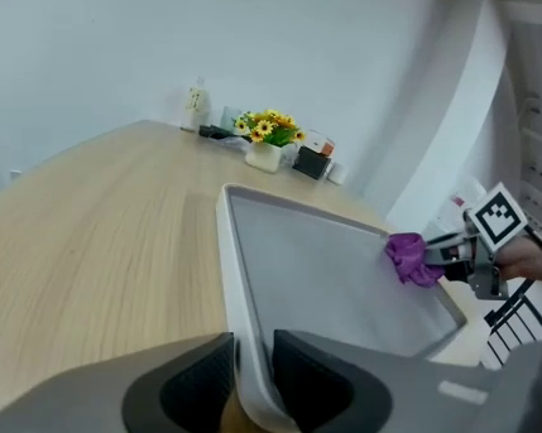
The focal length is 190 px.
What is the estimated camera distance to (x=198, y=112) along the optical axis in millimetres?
696

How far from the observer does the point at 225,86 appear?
2.333 feet

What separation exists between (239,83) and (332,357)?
35.87 inches

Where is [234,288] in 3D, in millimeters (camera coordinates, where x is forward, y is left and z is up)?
(120, 24, -48)

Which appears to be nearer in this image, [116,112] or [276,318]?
[276,318]

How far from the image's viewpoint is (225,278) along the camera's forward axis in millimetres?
144

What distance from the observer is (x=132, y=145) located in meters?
0.354

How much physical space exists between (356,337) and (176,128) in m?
0.852

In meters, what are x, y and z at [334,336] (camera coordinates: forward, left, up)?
(0.122, -0.049, -0.088)

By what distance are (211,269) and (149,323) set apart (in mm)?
70

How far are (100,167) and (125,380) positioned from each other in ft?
1.034

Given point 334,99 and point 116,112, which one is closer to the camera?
point 116,112

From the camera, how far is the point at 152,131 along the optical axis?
51.9cm

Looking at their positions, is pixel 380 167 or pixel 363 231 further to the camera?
pixel 380 167

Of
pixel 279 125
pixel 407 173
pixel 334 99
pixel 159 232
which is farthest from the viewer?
pixel 407 173

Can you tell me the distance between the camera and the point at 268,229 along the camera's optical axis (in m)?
0.227

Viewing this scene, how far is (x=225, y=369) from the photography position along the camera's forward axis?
0.079m

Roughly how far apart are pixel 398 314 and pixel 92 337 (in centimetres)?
25.2

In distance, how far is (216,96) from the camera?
72.2 cm

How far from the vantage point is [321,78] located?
2.595ft

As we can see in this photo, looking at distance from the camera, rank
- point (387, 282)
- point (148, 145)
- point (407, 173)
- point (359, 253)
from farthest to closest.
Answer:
point (407, 173), point (148, 145), point (359, 253), point (387, 282)

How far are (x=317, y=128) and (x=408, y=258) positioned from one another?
0.805 m

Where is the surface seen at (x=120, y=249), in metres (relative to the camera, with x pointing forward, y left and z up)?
(0.129, 0.125, -0.024)
